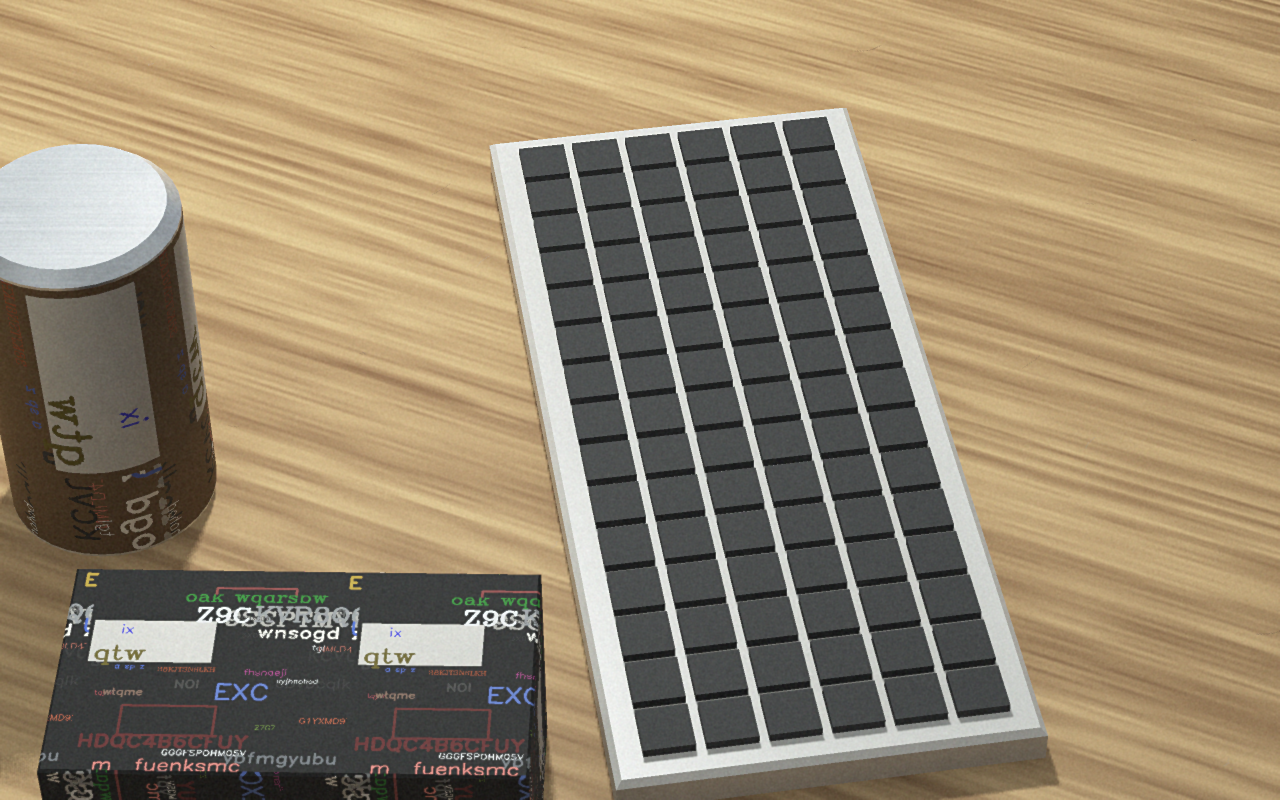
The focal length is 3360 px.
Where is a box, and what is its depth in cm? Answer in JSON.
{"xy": [298, 687], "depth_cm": 94.1}
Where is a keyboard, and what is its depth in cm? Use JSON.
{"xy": [753, 465], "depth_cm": 108.0}
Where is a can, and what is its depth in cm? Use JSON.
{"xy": [100, 353], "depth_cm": 100.9}
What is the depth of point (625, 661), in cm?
102.0
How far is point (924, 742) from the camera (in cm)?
99.7
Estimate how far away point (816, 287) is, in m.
1.138
